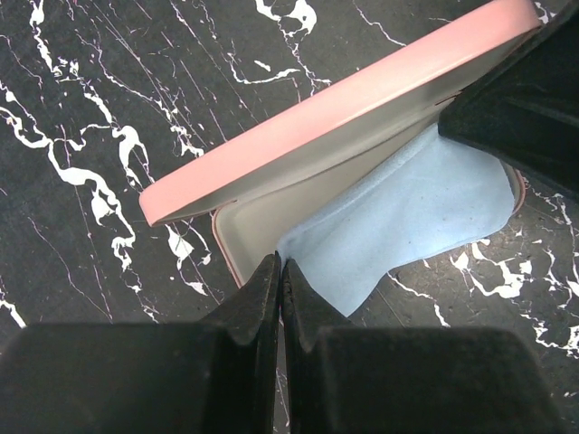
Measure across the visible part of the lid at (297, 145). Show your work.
Physical size ≈ 15.5 cm
Edge pixels: (150, 224), (536, 18)
Size in pixels = √((536 − 150)² + (224 − 18)²) = 438 px
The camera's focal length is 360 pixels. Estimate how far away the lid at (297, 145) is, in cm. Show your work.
Depth = focal length × physical size / size in pixels = 360 × 15.5 / 438 = 12.7 cm
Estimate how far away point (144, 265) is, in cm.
23.9
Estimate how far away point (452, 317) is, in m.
0.209
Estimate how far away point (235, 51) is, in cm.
20.9
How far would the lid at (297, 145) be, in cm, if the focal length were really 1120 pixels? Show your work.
Depth = focal length × physical size / size in pixels = 1120 × 15.5 / 438 = 39.6 cm
